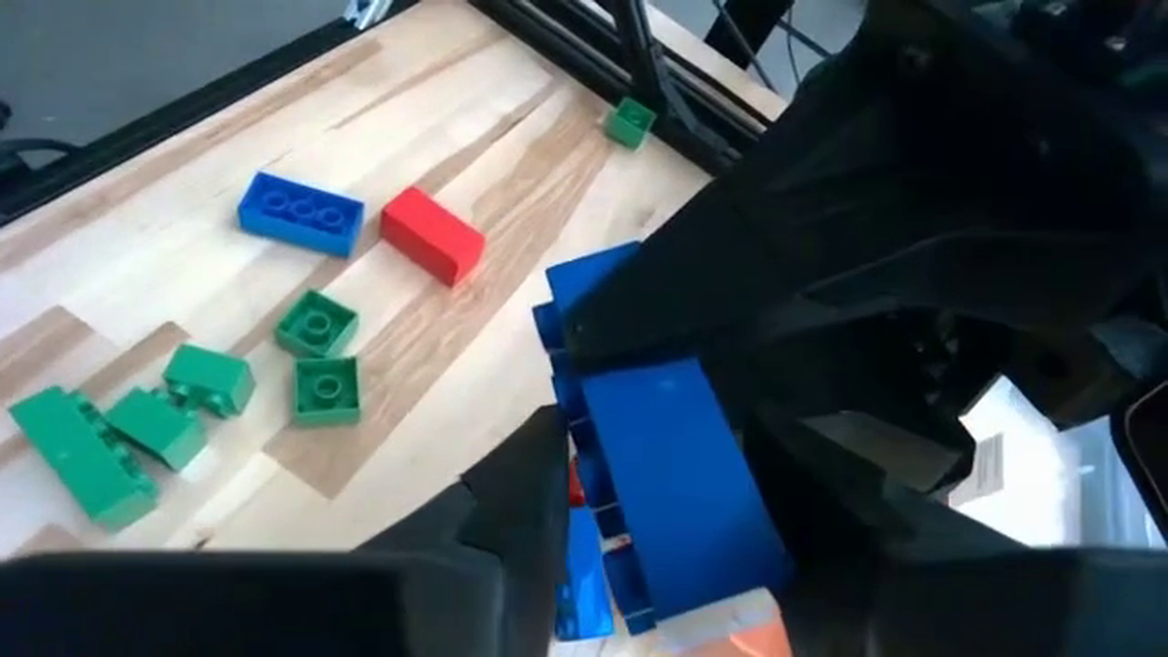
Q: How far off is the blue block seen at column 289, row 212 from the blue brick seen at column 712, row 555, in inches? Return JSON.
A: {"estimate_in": 14.1}
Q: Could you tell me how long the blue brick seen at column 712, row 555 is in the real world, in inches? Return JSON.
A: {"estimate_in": 1.4}
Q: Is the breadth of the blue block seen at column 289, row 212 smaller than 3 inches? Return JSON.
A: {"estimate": true}
